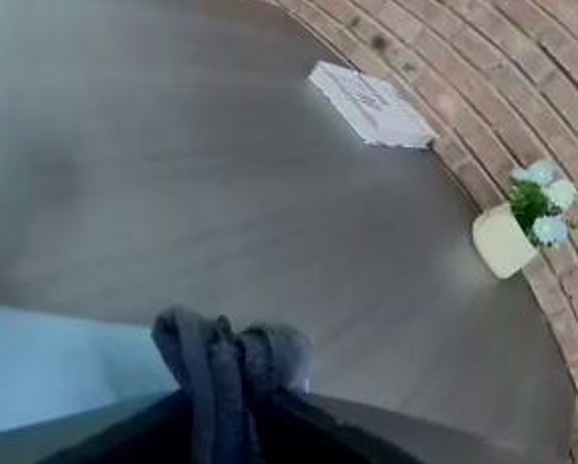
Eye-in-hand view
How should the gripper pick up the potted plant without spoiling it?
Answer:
Grip the pot gently by its sides and keep it upright, staying clear of the petals and leaves.
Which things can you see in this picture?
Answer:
A white book-like object, a flowering plant in a cream pot, a dark bluish-grey cloth, a pale blue sheet-like item, a grey surface and a brick wall.
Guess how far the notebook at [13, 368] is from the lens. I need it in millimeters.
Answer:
100 mm
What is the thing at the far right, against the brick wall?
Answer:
A small potted plant with flowers
